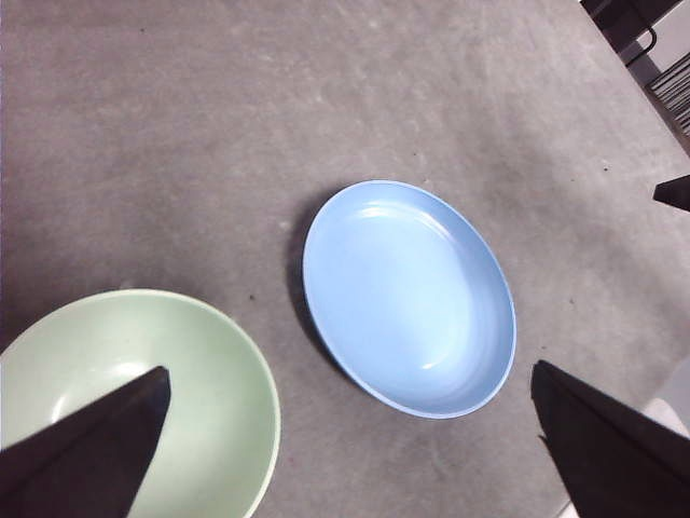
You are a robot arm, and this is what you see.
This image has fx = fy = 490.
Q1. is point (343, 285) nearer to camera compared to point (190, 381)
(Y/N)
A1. N

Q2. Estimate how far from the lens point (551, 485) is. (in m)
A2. around 0.403 metres

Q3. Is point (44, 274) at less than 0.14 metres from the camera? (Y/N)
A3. N

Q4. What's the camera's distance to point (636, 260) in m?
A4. around 0.616 metres

